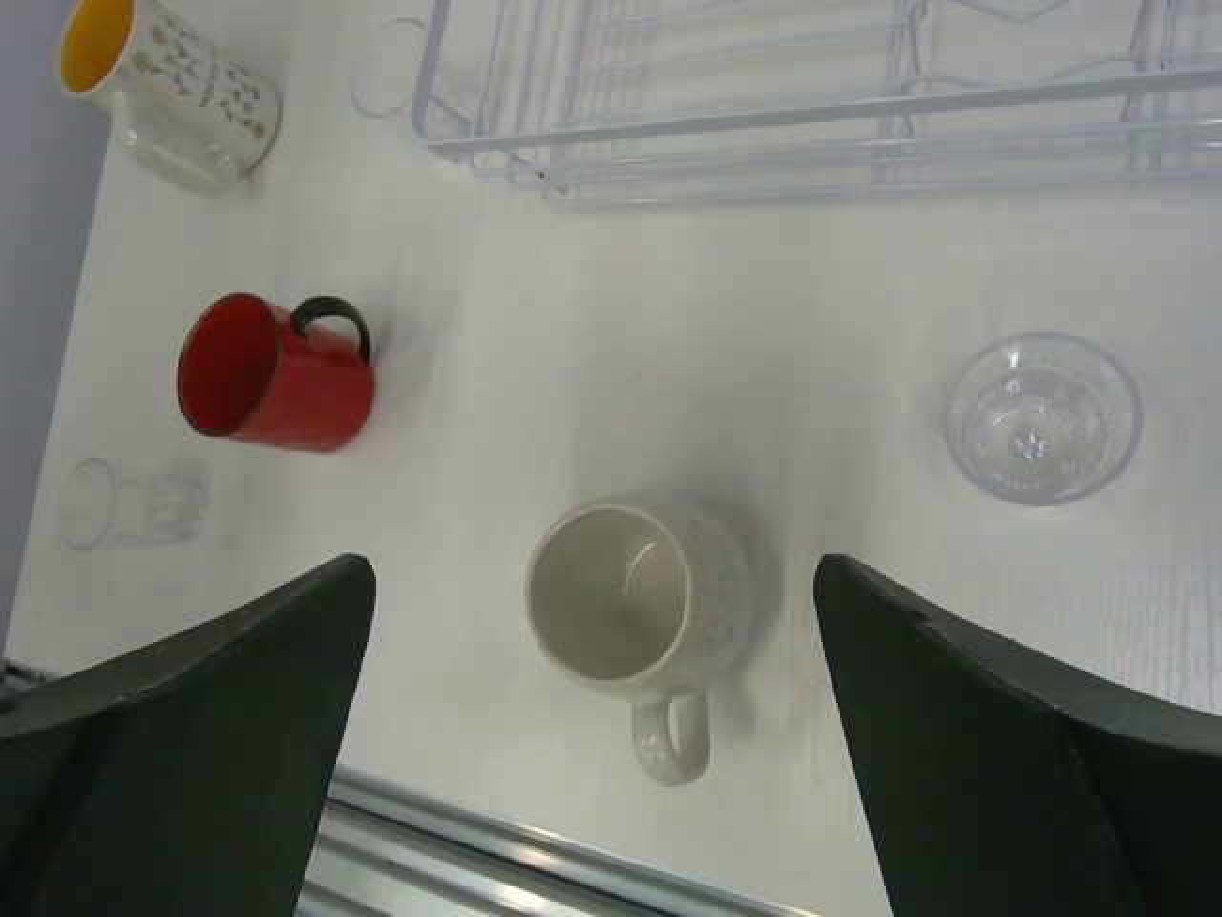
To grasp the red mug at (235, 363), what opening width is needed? 83 millimetres
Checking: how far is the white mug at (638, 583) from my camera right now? 385 millimetres
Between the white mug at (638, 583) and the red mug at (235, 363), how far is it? 302 millimetres
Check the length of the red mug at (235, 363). 117 millimetres
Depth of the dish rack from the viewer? 456 millimetres
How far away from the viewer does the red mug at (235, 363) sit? 481 millimetres
